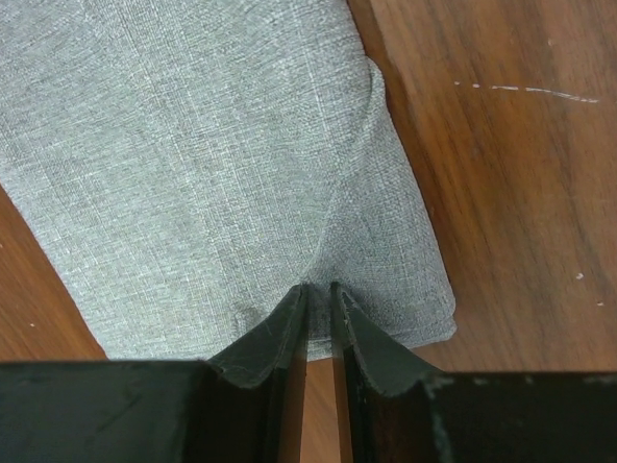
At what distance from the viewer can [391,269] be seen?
0.453 feet

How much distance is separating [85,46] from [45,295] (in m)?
0.137

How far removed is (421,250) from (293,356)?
6.5cm

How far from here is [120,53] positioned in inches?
5.55

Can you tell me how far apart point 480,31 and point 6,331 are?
285 mm

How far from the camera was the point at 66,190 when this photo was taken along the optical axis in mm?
163

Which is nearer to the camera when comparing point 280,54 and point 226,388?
point 226,388

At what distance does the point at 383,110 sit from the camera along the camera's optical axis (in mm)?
124

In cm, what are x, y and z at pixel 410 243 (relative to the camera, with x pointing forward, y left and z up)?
(13.4, -3.4, -0.4)

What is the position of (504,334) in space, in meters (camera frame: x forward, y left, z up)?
(0.141, -0.069, -0.036)

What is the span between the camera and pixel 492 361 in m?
0.146

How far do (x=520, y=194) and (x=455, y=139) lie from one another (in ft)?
0.085

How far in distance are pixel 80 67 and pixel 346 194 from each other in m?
0.104

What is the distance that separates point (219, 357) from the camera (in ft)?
0.274

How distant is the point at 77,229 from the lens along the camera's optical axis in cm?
16.7

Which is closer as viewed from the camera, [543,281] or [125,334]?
[543,281]

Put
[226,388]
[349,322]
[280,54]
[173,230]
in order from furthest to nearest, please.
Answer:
[173,230] → [280,54] → [349,322] → [226,388]

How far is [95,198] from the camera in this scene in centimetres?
16.2

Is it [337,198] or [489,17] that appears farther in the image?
[337,198]

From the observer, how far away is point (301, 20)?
120 mm

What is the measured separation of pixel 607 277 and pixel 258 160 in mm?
117

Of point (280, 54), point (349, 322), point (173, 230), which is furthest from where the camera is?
point (173, 230)

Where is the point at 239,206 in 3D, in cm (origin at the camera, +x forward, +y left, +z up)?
(14.7, 2.4, 0.9)
